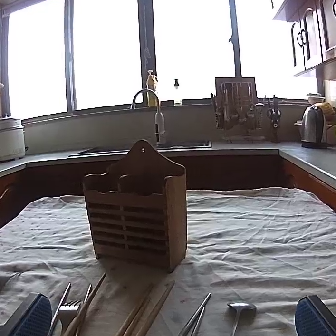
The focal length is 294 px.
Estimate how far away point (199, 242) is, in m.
0.52
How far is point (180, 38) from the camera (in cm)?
195.1
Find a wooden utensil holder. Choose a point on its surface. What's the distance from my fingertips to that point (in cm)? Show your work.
Where the fingertips would meet: pixel (174, 291), depth ≈ 12.9 cm
Wooden utensil holder: pixel (140, 212), depth ≈ 41.5 cm
Ahead = object depth − fingertip depth = 41.5 − 12.9 = 28.6 cm
Right of the fingertips ≈ -4.6 cm
Down from the fingertips ≈ -3.4 cm
Total distance = √(ahead² + right² + down²) = √(28.6² + (-4.6)² + (-3.4)²) = 29.2 cm
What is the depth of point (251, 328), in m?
0.29
